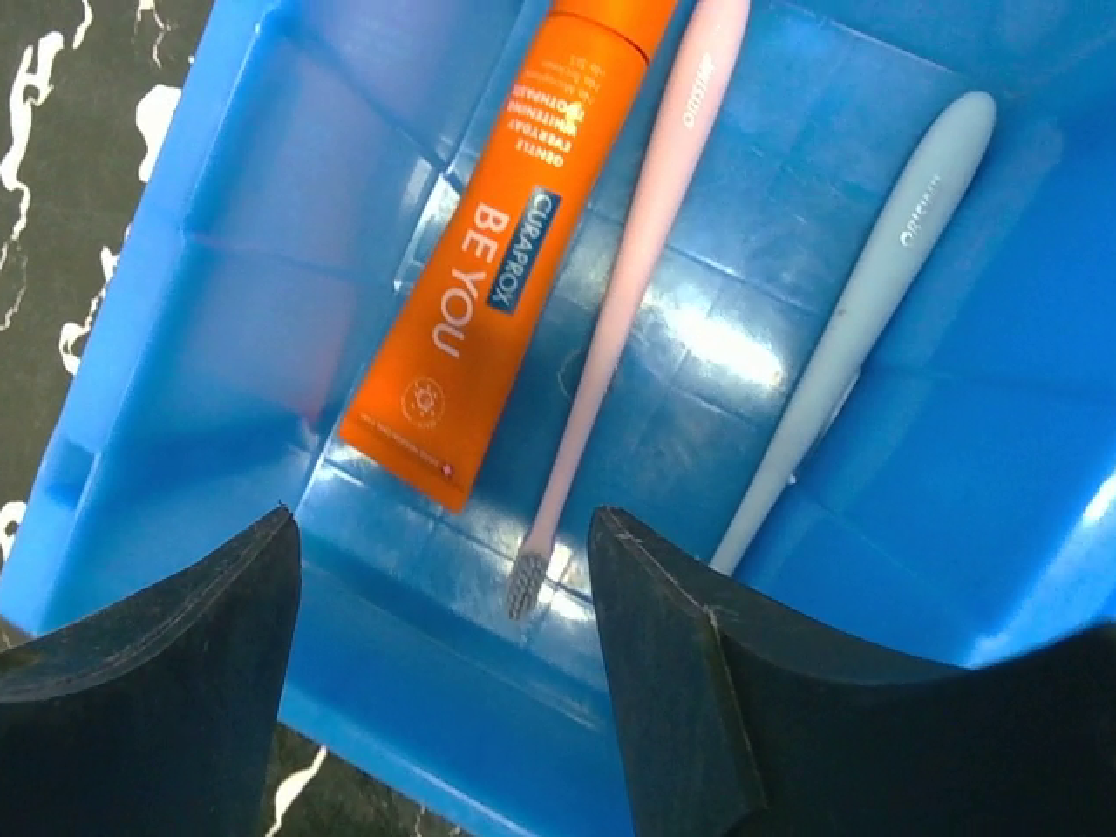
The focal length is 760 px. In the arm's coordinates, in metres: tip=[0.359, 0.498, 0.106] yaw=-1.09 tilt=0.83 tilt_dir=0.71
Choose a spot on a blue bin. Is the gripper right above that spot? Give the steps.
Blue bin: pixel (980, 523)
Going straight down, the gripper lands at: (479, 474)
Error right in the image ≈ 0.095 m
Error up in the image ≈ 0.003 m
Image right, in the arm's axes = (cos(yaw), sin(yaw)) = (cos(-1.09), sin(-1.09)) = (0.462, -0.887)
Image up, in the arm's axes = (-sin(yaw), cos(yaw)) = (0.887, 0.462)
Move = error right × image right + error up × image up = 0.095 × (0.462, -0.887) + 0.003 × (0.887, 0.462) = (0.047, -0.083) m
Target = tip + move = (0.359, 0.498) + (0.047, -0.083) = (0.406, 0.415) m
Distance to move = √(0.047² + (-0.083)²) = 0.095 m
Lined up (within 0.02 m)? 0.095 ≥ 0.02, so no
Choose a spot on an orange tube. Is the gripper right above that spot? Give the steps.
Orange tube: pixel (426, 405)
Going straight down, the gripper lands at: (479, 474)
Error right in the image ≈ -0.015 m
Error up in the image ≈ 0.018 m
Image right, in the arm's axes = (cos(yaw), sin(yaw)) = (cos(-1.09), sin(-1.09)) = (0.462, -0.887)
Image up, in the arm's axes = (-sin(yaw), cos(yaw)) = (0.887, 0.462)
Move = error right × image right + error up × image up = -0.015 × (0.462, -0.887) + 0.018 × (0.887, 0.462) = (0.009, 0.022) m
Target = tip + move = (0.359, 0.498) + (0.009, 0.022) = (0.368, 0.520) m
Distance to move = √(0.009² + 0.022²) = 0.024 m
Lined up (within 0.02 m)? 0.024 ≥ 0.02, so no
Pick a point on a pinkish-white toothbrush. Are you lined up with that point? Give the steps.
Pinkish-white toothbrush: pixel (703, 65)
Going straight down, the gripper lands at: (479, 474)
Error right in the image ≈ 0.058 m
Error up in the image ≈ 0.105 m
Image right, in the arm's axes = (cos(yaw), sin(yaw)) = (cos(-1.09), sin(-1.09)) = (0.462, -0.887)
Image up, in the arm's axes = (-sin(yaw), cos(yaw)) = (0.887, 0.462)
Move = error right × image right + error up × image up = 0.058 × (0.462, -0.887) + 0.105 × (0.887, 0.462) = (0.120, -0.003) m
Target = tip + move = (0.359, 0.498) + (0.120, -0.003) = (0.479, 0.495) m
Distance to move = √(0.120² + (-0.003)²) = 0.120 m
Lined up (within 0.02 m)? 0.120 ≥ 0.02, so no
